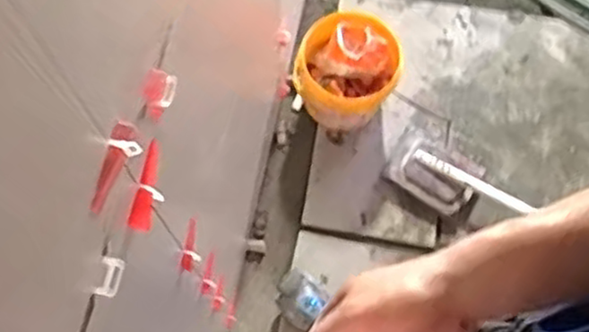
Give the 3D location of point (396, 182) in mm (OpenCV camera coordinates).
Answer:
(256, 42, 1807)

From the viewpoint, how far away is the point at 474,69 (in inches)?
76.67

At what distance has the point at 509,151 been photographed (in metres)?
1.900

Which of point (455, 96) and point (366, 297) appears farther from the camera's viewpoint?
point (455, 96)

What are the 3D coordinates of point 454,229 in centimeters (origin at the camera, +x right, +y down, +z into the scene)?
(40.6, 16.1, 183.9)

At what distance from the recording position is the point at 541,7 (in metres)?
2.013

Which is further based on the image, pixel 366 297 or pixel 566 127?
pixel 566 127

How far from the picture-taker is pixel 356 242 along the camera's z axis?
1.795 metres

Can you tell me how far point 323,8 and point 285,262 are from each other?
0.728m

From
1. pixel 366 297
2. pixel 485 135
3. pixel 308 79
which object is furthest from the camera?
pixel 485 135

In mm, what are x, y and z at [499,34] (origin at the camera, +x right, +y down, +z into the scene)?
(562, -360, 1974)

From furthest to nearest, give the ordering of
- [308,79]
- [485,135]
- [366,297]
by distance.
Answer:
[485,135] → [308,79] → [366,297]

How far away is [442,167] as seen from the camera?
5.814ft

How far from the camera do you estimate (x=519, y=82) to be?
6.303 ft

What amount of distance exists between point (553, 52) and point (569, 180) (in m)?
0.365

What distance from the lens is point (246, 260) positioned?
69.96 inches

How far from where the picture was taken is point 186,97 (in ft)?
5.678

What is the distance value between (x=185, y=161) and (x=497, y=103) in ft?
2.761

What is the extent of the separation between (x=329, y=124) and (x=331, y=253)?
1.079 ft

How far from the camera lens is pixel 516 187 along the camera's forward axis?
6.095 ft

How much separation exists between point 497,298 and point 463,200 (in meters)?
1.344

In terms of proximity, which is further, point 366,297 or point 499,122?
point 499,122

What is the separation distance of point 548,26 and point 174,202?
1.131 meters
